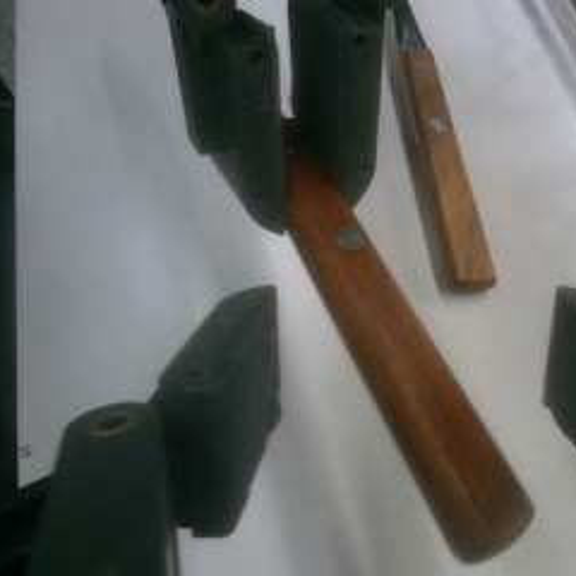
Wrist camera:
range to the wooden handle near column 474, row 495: 8 centimeters.
